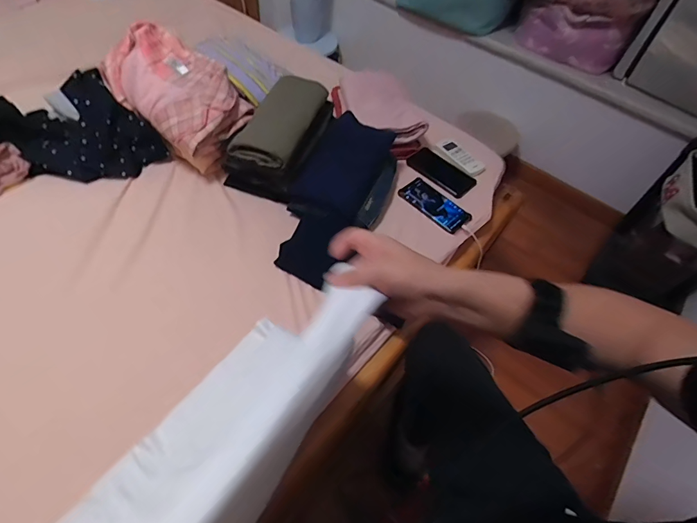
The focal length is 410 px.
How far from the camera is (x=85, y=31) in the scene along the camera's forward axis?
1.265 m

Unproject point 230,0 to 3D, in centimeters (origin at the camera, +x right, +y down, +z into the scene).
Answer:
(-56.7, -125.6, 196.2)

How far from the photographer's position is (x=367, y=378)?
0.726 m

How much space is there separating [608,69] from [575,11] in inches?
8.42

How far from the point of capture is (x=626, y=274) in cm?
142.6

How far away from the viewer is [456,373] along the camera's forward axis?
0.693m

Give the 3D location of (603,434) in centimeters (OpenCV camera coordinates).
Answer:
(34.2, 23.2, 54.7)

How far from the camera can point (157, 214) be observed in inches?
33.23

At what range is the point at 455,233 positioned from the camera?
910mm

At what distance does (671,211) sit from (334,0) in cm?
181.3

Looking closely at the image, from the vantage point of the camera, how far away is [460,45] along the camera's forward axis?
5.949 ft

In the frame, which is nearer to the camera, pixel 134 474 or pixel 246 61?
pixel 134 474

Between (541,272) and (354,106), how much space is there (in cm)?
107.0

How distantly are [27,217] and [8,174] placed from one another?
0.119 m

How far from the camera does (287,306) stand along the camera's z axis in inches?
29.61

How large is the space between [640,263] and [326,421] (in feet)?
4.090

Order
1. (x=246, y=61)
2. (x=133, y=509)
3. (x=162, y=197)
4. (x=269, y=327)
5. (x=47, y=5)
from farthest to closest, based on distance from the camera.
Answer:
(x=47, y=5)
(x=246, y=61)
(x=162, y=197)
(x=269, y=327)
(x=133, y=509)

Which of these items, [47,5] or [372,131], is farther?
[47,5]

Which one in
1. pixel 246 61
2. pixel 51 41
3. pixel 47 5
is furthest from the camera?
pixel 47 5

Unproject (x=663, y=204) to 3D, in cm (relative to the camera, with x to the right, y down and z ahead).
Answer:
(93.4, -16.9, 121.1)

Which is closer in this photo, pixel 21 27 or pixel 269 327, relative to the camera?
pixel 269 327

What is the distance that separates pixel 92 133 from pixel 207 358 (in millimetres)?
580

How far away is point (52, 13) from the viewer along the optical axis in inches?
52.01
